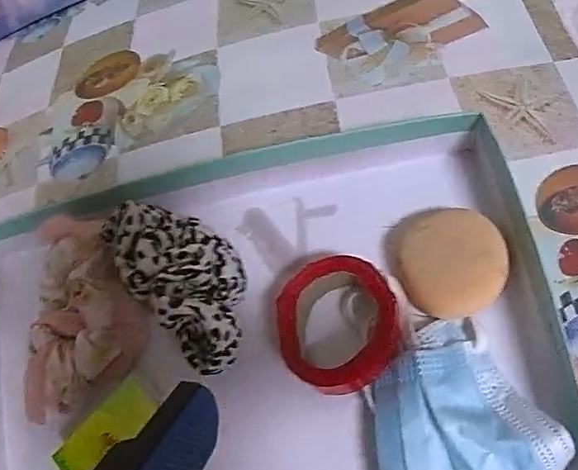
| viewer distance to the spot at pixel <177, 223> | 21.6 centimeters |
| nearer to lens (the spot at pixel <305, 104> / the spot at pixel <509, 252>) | The spot at pixel <509, 252> |
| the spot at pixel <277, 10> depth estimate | 31.5 centimeters |
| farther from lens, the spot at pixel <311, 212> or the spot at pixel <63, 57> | The spot at pixel <63, 57> |
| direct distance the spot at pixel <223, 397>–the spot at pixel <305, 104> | 16.1 centimeters |
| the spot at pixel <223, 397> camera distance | 22.3 centimeters |
